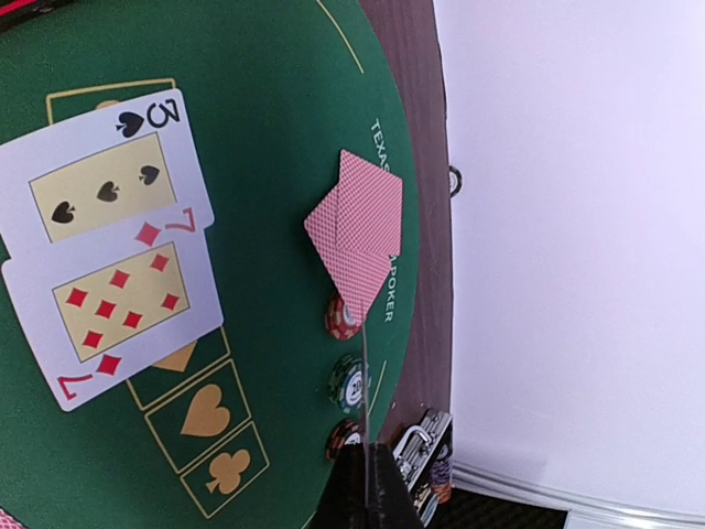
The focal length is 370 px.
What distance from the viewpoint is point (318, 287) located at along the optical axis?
233 mm

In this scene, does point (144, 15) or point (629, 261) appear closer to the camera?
point (144, 15)

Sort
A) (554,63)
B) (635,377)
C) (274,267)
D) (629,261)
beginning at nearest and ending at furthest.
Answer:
(274,267), (554,63), (629,261), (635,377)

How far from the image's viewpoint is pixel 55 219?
10.1cm

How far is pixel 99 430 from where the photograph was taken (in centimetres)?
12.0

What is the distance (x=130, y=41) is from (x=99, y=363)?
127mm

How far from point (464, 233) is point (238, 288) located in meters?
0.341

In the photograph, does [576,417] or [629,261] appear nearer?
[629,261]

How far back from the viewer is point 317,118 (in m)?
0.209

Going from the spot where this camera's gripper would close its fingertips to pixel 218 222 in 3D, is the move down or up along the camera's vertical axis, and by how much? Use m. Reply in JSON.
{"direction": "up", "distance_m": 0.073}

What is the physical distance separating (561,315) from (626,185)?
183 mm

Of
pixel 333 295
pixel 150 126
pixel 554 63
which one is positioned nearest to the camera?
pixel 150 126

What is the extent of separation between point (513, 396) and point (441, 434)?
16.6 cm

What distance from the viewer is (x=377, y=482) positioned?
0.072 m

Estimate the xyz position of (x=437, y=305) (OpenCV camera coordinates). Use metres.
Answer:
(0.091, 0.050, 0.419)

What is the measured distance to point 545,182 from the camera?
0.376 m

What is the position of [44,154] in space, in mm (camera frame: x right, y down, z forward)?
(-108, -37, 93)

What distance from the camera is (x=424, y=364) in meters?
0.415

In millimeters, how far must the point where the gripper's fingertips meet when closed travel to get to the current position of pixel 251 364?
116

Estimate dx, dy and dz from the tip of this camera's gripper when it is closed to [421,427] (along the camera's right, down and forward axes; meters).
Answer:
(0.072, 0.137, 0.310)

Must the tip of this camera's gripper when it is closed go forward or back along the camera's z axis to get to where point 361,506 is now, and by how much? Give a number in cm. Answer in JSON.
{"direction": "back", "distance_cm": 2.7}

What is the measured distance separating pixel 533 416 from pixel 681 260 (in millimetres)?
322

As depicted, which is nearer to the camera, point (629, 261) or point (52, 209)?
point (52, 209)

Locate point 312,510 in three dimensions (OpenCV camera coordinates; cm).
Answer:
(-3.8, 20.5, 26.0)

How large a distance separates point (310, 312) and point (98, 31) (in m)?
0.188

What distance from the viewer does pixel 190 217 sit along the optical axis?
15.0cm

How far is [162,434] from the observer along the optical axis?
0.481 feet
